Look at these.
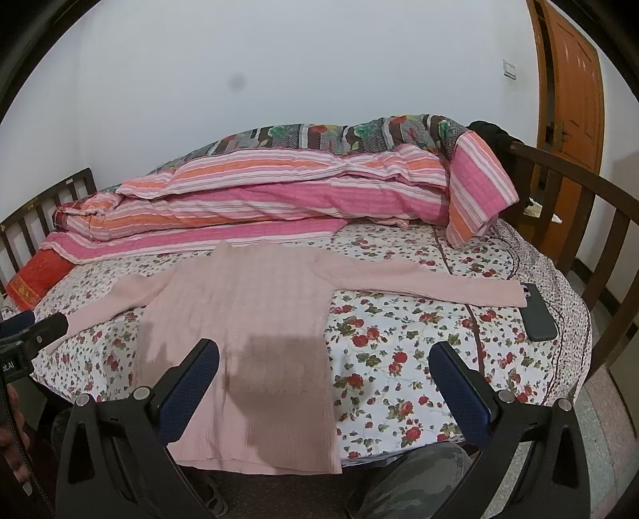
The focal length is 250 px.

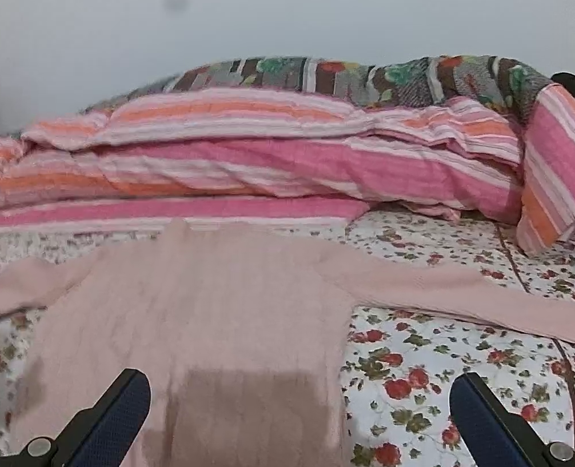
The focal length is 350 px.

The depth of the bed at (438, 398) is 25 centimeters.
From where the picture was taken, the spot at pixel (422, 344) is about 31 centimeters away.
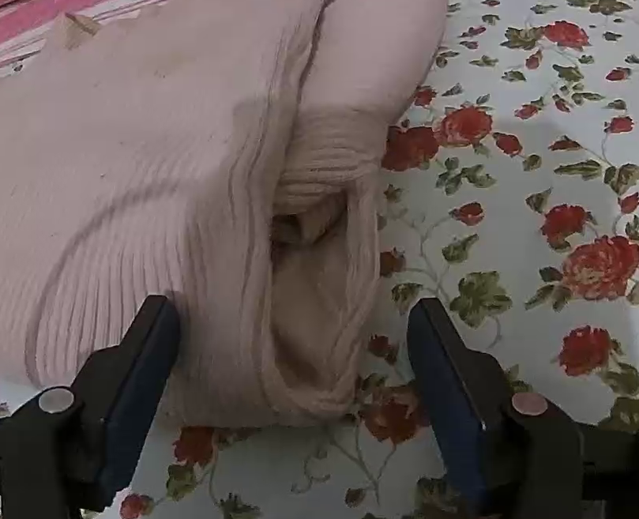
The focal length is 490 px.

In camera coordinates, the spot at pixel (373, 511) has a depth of 10 centimeters.
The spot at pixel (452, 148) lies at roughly 15 centimeters from the camera.
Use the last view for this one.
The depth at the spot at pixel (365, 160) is 13 centimeters.
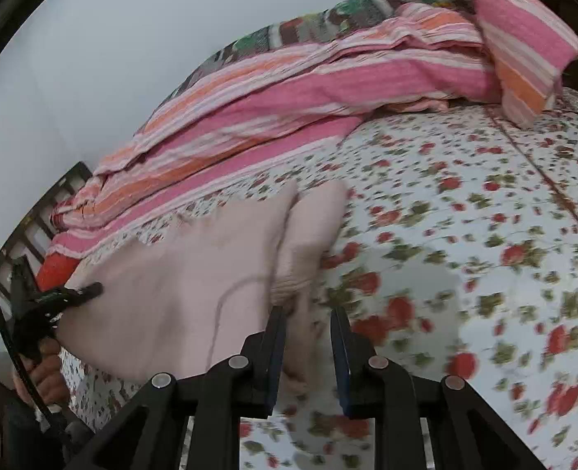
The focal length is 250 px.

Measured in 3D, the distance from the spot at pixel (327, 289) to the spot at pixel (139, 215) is 63 centimeters.
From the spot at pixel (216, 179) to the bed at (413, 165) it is 38 centimeters.
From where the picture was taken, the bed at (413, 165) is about 27 centimeters away.
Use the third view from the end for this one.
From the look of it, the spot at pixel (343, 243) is 53 centimeters from the camera.
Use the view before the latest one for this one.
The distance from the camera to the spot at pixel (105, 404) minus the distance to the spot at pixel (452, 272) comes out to -5 centimeters.
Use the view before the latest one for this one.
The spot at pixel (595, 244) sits 12 centimeters from the camera.
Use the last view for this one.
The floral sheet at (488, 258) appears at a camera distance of 14 centimeters.
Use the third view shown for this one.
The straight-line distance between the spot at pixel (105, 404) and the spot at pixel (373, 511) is 6 centimeters.
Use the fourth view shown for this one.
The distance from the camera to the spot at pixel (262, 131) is 48 centimeters.
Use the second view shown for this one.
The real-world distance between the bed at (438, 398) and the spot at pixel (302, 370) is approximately 12 centimeters.
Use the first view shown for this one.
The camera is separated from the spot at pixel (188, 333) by 35 centimeters.
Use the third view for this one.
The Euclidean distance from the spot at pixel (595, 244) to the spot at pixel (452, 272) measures 4 centimeters.
